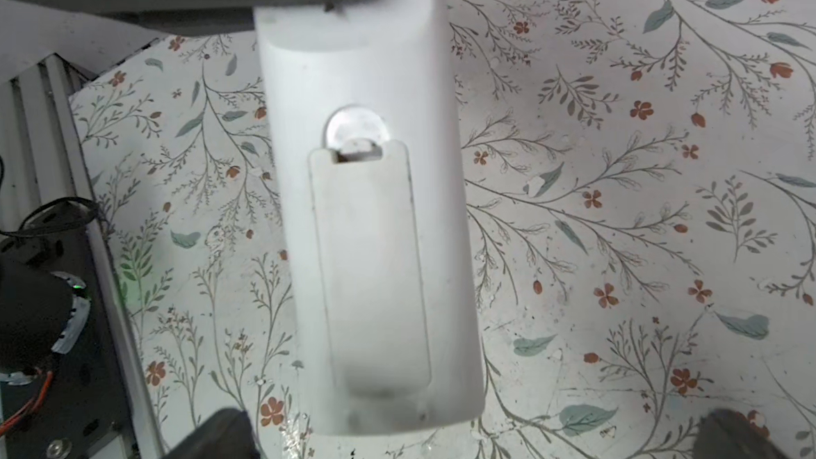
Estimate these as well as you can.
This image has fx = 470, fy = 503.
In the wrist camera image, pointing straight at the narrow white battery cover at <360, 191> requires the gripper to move up.
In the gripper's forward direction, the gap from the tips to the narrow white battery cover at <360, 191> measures 1.5 in.
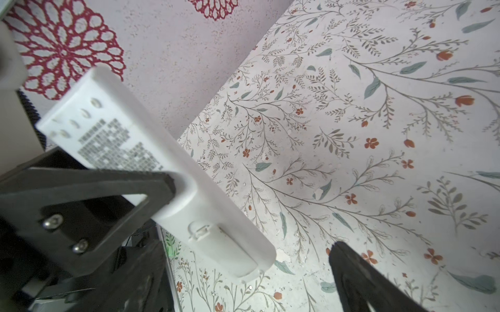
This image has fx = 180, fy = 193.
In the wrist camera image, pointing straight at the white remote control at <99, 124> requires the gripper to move up.
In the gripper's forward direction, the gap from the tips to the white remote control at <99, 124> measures 1.1 in.
